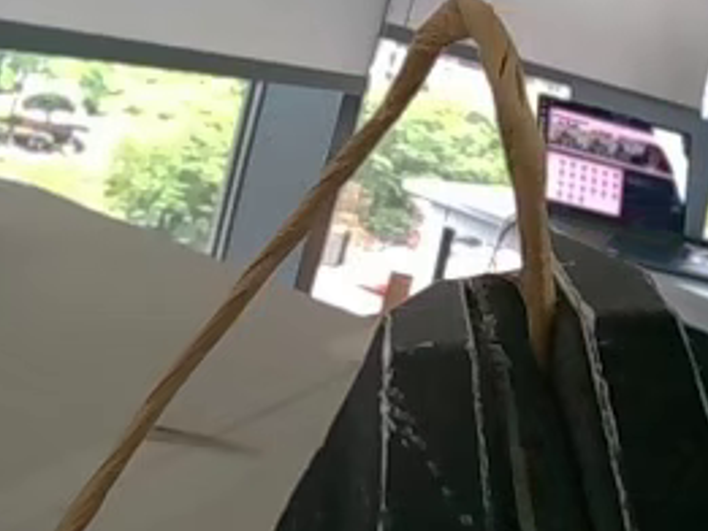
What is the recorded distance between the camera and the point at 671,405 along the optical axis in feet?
0.221

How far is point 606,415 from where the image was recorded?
6.6 cm

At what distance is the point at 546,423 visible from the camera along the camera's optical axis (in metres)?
0.069

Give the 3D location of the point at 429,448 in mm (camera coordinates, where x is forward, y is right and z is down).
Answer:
(67, 5, 11)

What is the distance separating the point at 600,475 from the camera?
64 mm

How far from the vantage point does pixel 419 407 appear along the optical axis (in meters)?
0.070

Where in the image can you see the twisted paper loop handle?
(250,291)

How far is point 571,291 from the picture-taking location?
7.9cm

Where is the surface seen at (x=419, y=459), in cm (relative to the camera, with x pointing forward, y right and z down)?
(6.6, 0.4, 1.2)

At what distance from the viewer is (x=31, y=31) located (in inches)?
42.26

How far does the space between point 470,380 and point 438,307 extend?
10 millimetres

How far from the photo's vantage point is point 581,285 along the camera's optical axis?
0.260ft
